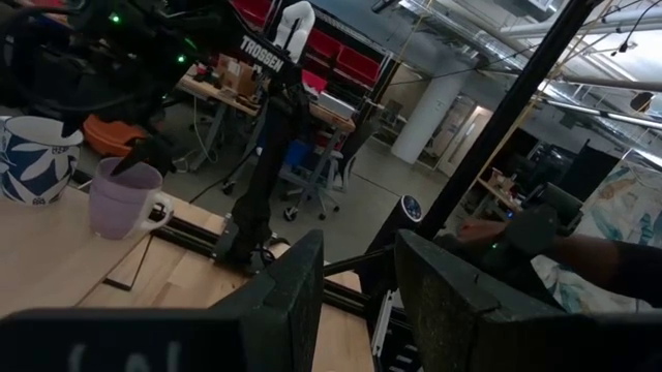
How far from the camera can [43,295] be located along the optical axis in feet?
1.24

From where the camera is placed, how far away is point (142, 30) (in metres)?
0.38

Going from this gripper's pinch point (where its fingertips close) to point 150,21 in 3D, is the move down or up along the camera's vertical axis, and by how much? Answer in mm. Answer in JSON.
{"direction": "up", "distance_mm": 217}

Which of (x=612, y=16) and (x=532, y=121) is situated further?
(x=532, y=121)

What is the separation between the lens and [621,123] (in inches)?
187.16

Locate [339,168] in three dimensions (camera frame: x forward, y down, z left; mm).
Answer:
(3280, -200, -65)

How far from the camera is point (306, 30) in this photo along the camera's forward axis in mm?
2419

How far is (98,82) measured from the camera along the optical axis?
39.5 cm

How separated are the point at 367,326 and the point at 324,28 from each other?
13.861 feet

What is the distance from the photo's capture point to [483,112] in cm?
532.1

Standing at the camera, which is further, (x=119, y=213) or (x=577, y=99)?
(x=577, y=99)

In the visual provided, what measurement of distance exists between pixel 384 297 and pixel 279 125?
19.58 inches

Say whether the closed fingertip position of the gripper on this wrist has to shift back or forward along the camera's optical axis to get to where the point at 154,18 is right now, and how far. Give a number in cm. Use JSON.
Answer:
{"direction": "forward", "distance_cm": 28.1}

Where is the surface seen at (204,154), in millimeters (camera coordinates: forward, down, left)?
(3169, -331, 1221)

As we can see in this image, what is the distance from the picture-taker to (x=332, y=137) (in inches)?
110.96

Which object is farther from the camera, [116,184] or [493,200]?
[493,200]

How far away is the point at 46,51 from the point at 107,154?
81.2cm

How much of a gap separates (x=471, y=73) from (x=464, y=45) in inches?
17.20

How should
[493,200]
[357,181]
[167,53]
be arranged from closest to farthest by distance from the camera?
[167,53]
[357,181]
[493,200]

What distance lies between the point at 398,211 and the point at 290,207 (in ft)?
6.16

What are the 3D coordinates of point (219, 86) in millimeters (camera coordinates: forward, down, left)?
(2907, -899, 987)

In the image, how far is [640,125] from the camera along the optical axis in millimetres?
4454

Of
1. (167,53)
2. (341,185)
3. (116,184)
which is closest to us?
(167,53)

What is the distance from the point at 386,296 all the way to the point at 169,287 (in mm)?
495

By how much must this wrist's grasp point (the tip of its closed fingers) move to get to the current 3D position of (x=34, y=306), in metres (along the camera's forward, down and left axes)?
(0.252, 0.109, 0.335)

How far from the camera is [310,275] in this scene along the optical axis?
0.262 ft

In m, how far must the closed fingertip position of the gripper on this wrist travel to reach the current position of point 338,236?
3.05
